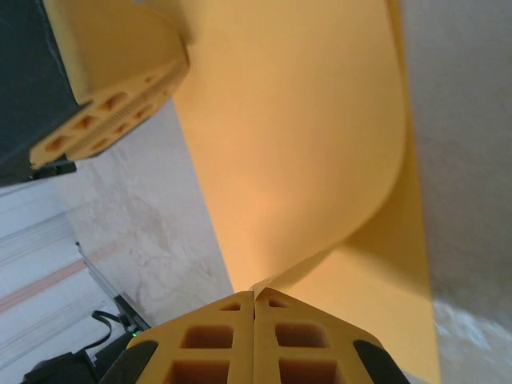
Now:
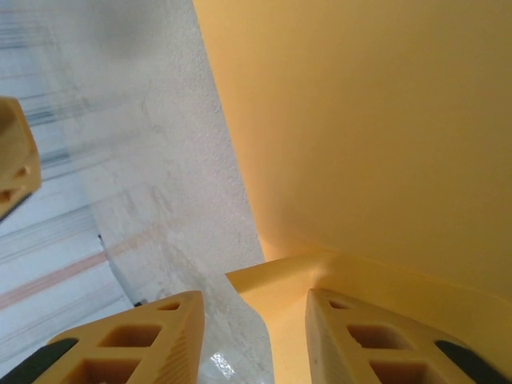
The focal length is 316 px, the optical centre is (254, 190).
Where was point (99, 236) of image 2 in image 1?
[77, 243]
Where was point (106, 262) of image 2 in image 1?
[86, 269]
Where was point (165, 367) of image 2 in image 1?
on the gripper
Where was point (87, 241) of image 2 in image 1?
[64, 249]
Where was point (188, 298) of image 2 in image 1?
on the gripper
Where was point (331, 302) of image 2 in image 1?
on the gripper
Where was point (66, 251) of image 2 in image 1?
[43, 261]
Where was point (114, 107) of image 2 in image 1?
hidden
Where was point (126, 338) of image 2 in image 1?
on the gripper
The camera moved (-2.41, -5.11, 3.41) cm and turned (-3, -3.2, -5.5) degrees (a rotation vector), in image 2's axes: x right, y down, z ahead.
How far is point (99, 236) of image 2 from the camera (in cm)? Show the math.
Same point in image 1: (77, 243)
Lens distortion: small
Without the rotation = (77, 243) rotated by (3, 3.2, 5.5) degrees = (97, 209)
Shift in y = 209 - 236 = -27 px
Pixels from centre = 209 - 190 = 19 px
Depth = (focal length · move down - pixels from centre · move ahead) / shift = (316 · (-5.11) - 19 · 3.41) / (-27) = (-1614.76 - 64.79) / (-27) = -1679.55 / (-27) = 62.2 cm
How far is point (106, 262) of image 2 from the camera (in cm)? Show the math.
Same point in image 1: (86, 269)
Lens distortion: small
Without the rotation = (86, 269) rotated by (3, 3.2, 5.5) degrees = (104, 235)
Shift in y = 235 - 262 = -27 px
Pixels from centre = 235 - 190 = 45 px
Depth = (focal length · move down - pixels from centre · move ahead) / shift = (316 · (-5.11) - 45 · 3.41) / (-27) = (-1614.76 - 153.45) / (-27) = -1768.21 / (-27) = 65.5 cm
